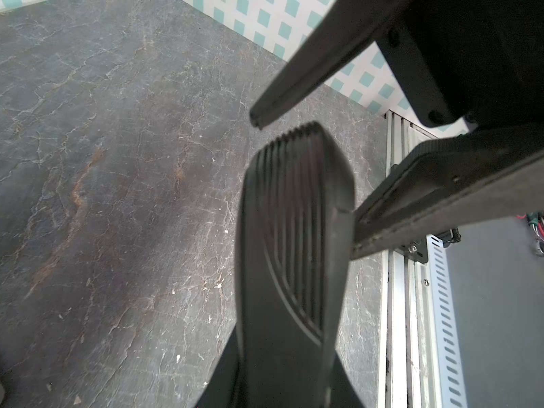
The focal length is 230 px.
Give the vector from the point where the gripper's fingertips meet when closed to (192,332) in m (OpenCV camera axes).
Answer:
(-0.083, 0.073, 0.139)

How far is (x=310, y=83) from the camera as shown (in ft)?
0.235

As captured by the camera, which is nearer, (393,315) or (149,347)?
(149,347)

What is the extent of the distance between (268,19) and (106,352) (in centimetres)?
67.7

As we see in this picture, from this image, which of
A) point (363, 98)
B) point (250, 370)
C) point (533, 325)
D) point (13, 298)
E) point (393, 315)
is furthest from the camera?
point (363, 98)

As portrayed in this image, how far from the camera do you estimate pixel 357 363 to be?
27.0 cm

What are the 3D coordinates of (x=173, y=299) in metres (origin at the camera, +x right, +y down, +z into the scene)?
(-0.103, 0.093, 0.245)

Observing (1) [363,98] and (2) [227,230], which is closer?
(2) [227,230]

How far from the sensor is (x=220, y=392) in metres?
0.060

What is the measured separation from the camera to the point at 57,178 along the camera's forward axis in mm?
268

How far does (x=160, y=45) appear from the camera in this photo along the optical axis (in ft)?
1.471

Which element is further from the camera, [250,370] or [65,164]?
[65,164]

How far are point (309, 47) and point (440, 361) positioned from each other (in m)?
0.396

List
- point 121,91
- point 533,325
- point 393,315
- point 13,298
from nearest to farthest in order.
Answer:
point 13,298
point 393,315
point 121,91
point 533,325

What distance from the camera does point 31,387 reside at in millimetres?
187

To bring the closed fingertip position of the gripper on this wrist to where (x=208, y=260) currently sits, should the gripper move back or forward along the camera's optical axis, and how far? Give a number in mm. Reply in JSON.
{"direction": "forward", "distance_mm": 178}

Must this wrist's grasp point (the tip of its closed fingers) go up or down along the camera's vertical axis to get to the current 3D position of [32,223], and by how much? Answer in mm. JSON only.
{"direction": "up", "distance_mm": 30}

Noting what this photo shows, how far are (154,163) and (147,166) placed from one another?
0.035ft

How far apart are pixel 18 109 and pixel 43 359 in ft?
0.934

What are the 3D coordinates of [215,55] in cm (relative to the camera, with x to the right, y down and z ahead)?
(-12.2, -30.3, 49.1)

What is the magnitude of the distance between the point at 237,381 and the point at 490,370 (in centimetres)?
44.2

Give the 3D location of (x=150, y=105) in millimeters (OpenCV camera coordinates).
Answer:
(-192, -147, 364)

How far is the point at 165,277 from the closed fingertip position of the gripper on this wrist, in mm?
196

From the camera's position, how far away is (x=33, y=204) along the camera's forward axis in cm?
24.8

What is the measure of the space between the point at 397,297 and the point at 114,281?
360 millimetres

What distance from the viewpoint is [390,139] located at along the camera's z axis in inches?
21.37

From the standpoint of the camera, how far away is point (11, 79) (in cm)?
31.3
